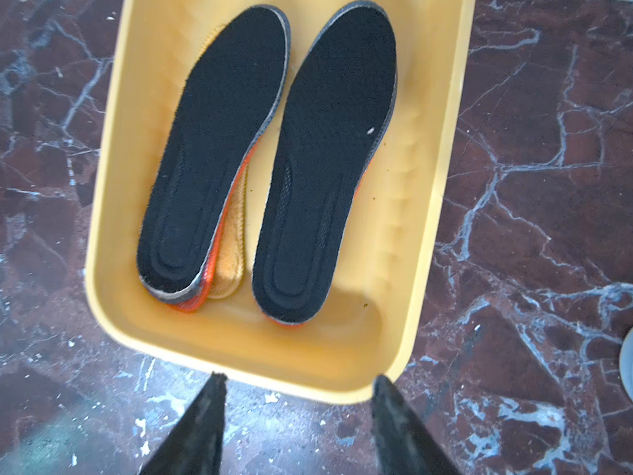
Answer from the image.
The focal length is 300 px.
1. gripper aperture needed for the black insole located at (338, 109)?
7.2 cm
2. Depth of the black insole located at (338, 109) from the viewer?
23.5 cm
